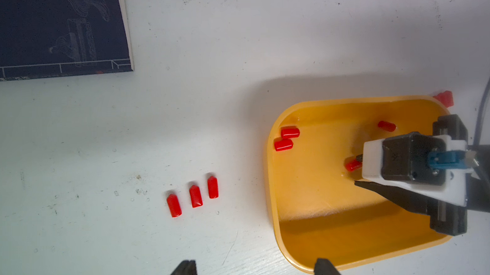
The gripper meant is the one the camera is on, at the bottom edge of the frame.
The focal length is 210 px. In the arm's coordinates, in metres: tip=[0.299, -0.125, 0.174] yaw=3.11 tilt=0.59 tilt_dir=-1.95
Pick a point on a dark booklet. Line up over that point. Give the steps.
Dark booklet: pixel (43, 22)
Going straight down, the gripper lands at: (228, 207)
Offset right in the picture: about -0.190 m
Offset up in the picture: about 0.184 m
Picture right, in the arm's axes = (cos(yaw), sin(yaw)) = (cos(3.11), sin(3.11)) = (-1.000, 0.032)
Picture up, in the arm's axes = (-sin(yaw), cos(yaw)) = (-0.032, -1.000)
Move = offset right * picture right + offset up * picture up = -0.190 * (-1.000, 0.032) + 0.184 * (-0.032, -1.000) = (0.184, -0.190) m
Goal = tip + move = (0.299, -0.125) + (0.184, -0.190) = (0.483, -0.315) m
Distance to move = sqrt(0.184^2 + (-0.190)^2) = 0.264 m
Lined up before moving (within 0.02 m)? 0.264 >= 0.02, so no
